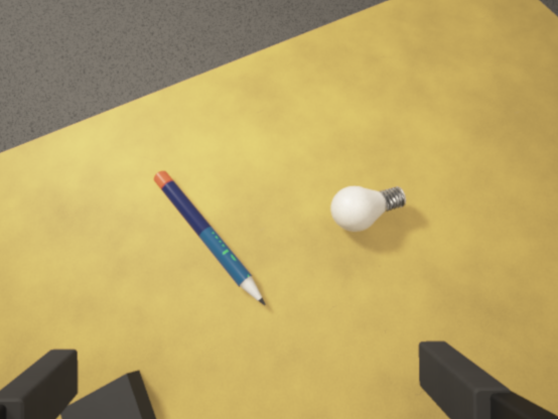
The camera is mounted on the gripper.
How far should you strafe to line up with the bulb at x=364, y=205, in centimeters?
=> right 6.9 centimeters
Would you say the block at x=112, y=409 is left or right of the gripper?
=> left
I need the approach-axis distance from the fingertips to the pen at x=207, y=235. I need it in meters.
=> 0.111 meters
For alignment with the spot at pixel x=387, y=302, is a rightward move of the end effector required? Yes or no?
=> yes
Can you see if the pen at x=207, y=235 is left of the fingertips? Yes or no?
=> yes
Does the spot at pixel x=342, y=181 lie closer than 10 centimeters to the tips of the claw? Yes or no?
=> no
